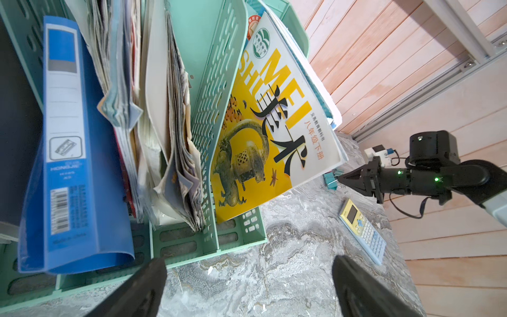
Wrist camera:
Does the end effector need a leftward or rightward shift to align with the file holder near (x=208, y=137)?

Left, I think.

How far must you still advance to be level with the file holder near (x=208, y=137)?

Close to 0.199 metres.

